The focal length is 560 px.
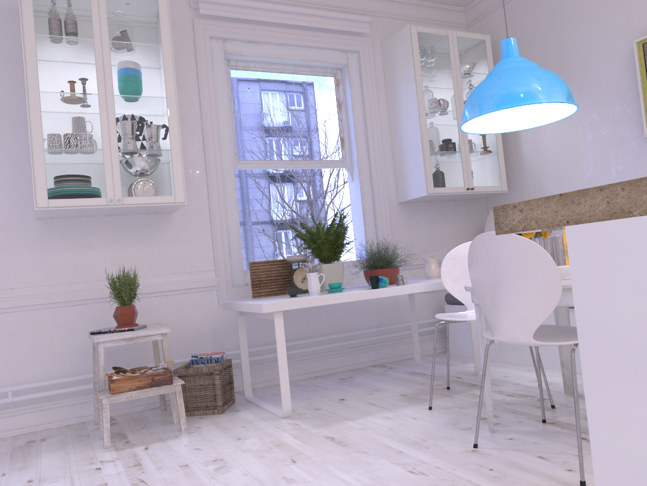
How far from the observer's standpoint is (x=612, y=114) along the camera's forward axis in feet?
12.6

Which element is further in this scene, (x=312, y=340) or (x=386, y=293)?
(x=312, y=340)

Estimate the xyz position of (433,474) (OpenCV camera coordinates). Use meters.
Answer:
(0.39, 0.83, 2.01)

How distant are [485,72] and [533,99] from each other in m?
2.19

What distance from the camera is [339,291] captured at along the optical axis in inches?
130

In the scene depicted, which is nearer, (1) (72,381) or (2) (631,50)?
(1) (72,381)

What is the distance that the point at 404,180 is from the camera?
4438mm

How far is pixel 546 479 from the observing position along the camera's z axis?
6.11 ft

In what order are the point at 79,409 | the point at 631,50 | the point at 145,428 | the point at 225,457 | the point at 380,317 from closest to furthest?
the point at 225,457 → the point at 145,428 → the point at 79,409 → the point at 631,50 → the point at 380,317

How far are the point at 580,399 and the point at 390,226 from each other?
206cm

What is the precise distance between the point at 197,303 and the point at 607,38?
3.32 metres

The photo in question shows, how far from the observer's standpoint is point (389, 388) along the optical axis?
341 centimetres

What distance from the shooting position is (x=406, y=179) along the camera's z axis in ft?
14.5

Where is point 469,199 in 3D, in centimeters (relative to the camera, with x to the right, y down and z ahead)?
(127, -38, 488)

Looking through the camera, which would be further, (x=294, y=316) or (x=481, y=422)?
(x=294, y=316)

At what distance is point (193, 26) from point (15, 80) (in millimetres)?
1206

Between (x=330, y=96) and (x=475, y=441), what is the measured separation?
10.1 ft

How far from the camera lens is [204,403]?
10.6ft

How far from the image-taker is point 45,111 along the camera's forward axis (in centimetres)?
308

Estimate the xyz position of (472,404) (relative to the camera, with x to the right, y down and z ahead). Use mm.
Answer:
(770, 828, 2886)

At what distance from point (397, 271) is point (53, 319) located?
2132 mm

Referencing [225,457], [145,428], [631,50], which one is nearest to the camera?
[225,457]

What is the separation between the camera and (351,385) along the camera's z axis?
11.8ft
